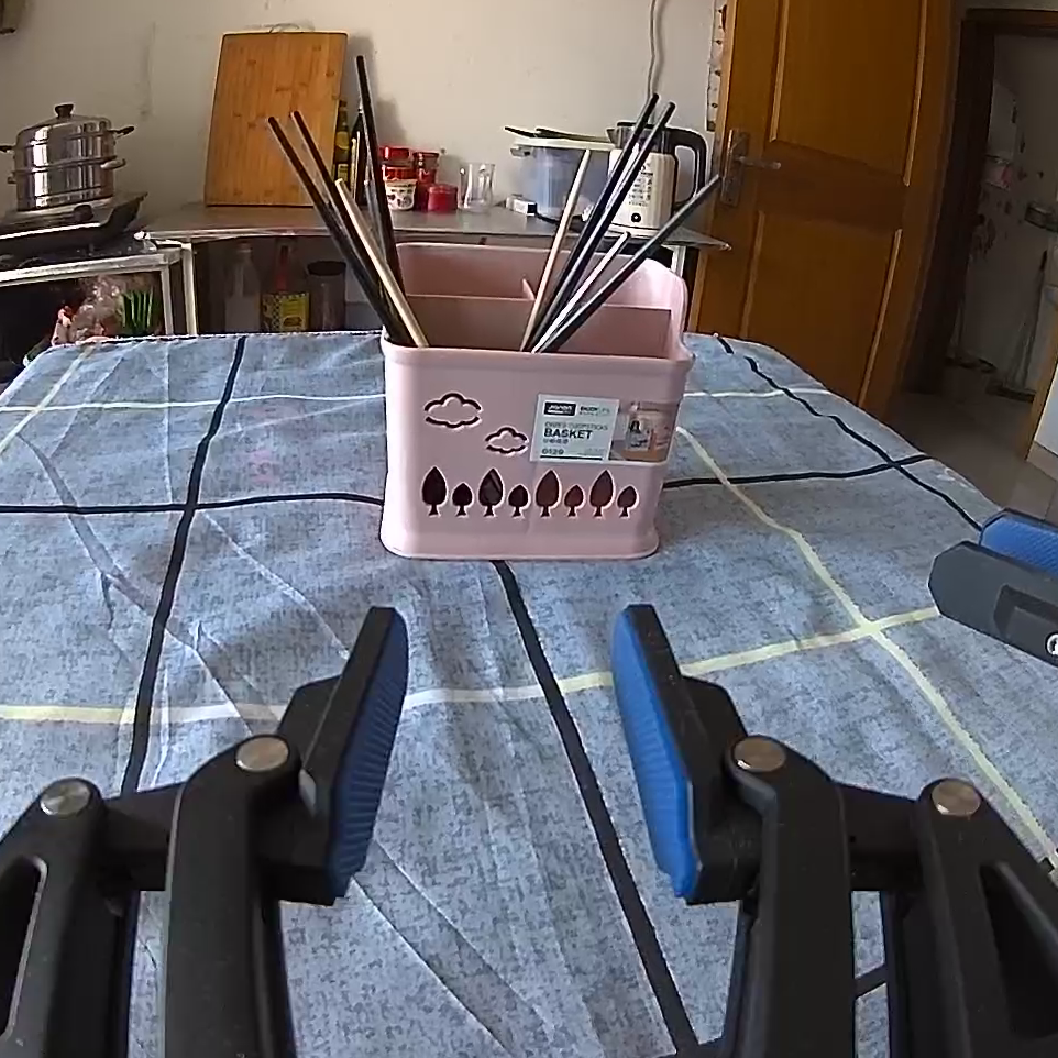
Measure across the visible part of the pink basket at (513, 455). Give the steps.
Physical size ≈ 13.8 cm
Opposite edges: (386, 401), (679, 403)
Apparent size = √((679 - 386)² + (403 - 401)²) = 293 px
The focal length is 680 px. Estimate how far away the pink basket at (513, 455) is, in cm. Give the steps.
Distance from the camera = focal length · physical size / apparent size = 680 · 13.8 / 293 = 32.0 cm
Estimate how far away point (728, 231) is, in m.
1.476
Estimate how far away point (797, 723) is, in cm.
24.4
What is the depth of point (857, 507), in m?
0.409
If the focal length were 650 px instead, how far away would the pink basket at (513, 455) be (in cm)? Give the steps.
Distance from the camera = focal length · physical size / apparent size = 650 · 13.8 / 293 = 30.6 cm
